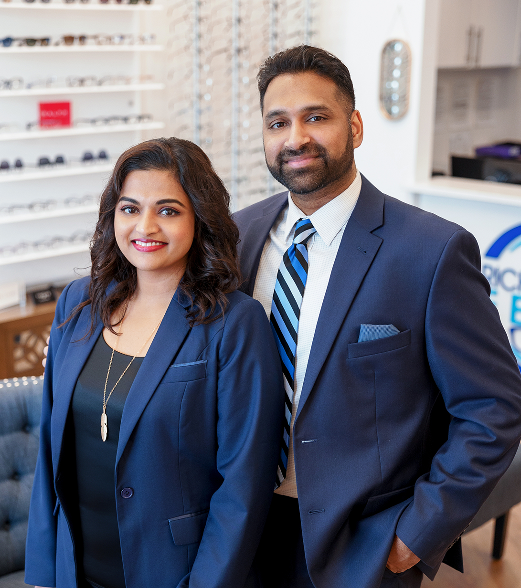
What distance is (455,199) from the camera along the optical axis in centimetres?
430

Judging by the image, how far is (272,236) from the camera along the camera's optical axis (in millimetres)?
1708

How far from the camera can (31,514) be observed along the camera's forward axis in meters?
1.67

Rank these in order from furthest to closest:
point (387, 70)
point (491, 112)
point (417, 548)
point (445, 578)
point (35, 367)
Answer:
1. point (491, 112)
2. point (387, 70)
3. point (35, 367)
4. point (445, 578)
5. point (417, 548)

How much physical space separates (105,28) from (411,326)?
11.0 ft

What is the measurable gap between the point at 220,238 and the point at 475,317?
2.01ft

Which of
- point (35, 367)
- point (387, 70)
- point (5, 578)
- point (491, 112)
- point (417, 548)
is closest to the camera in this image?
point (417, 548)

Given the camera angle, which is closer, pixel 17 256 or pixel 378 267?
pixel 378 267

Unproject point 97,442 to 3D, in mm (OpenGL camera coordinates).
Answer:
(-380, -345, -1489)

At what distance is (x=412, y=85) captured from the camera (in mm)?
4328

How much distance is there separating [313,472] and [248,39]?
386 centimetres

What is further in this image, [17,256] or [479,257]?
[17,256]

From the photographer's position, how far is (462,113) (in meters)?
6.30

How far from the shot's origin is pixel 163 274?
1561 millimetres

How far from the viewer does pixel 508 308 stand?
161 inches

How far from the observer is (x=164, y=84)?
4.32m

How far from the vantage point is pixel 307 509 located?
1456 millimetres

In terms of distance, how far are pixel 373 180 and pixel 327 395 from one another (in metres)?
3.56

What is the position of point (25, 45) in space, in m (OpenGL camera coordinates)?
(-1.31, 1.39, -3.58)

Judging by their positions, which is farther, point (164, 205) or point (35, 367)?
point (35, 367)

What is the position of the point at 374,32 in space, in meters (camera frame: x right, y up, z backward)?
(0.81, 1.85, -4.52)

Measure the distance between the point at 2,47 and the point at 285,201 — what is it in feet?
8.28

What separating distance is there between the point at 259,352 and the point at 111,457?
42cm
